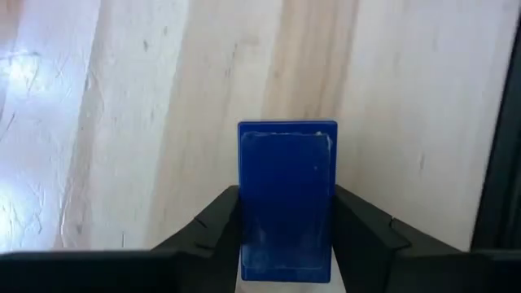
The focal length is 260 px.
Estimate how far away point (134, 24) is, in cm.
12.4
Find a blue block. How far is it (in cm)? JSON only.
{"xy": [286, 147], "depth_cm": 8.8}
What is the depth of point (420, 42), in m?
0.11
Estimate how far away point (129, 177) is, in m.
0.12
